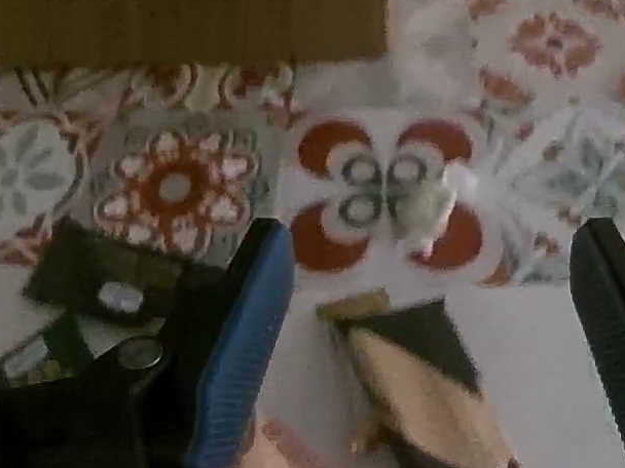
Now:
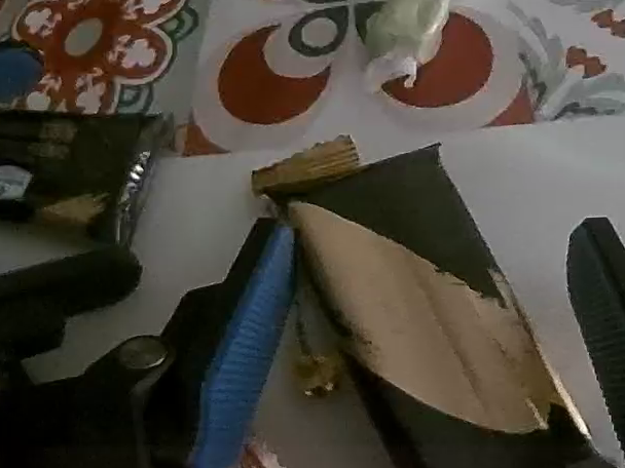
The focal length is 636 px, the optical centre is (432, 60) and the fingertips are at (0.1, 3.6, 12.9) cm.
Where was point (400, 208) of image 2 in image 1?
[418, 335]
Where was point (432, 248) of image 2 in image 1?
[439, 360]
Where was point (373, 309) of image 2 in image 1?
[401, 396]
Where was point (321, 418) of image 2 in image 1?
[368, 465]
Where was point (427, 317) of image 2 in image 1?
[435, 403]
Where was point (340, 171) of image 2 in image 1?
[379, 312]
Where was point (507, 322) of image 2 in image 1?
[484, 409]
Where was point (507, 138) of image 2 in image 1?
[490, 294]
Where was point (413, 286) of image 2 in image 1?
[427, 383]
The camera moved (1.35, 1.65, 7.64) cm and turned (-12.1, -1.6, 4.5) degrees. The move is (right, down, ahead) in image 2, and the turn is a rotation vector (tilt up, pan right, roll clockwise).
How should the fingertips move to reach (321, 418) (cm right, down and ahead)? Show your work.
Same point in image 1: (368, 465)
Lens distortion: too large to triangulate
Depth by eye ~ 11.4 cm
Right of the camera ~ -2.3 cm
Down from the camera ~ 7.4 cm
From the fingertips = (right, down, depth) - fingertips = (-2.3, 7.4, 11.4) - (0.1, 3.6, 12.9) = (-2.4, 3.8, -1.5) cm
Between the fingers? no
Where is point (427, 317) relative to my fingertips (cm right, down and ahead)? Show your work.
Same point in image 1: (435, 403)
Lens distortion: too large to triangulate
Depth by eye ~ 11.1 cm
Right of the camera ~ -0.1 cm
Down from the camera ~ 4.8 cm
From the fingertips = (right, down, depth) - fingertips = (-0.1, 4.8, 11.1) - (0.1, 3.6, 12.9) = (-0.2, 1.2, -1.8) cm
Between the fingers? yes
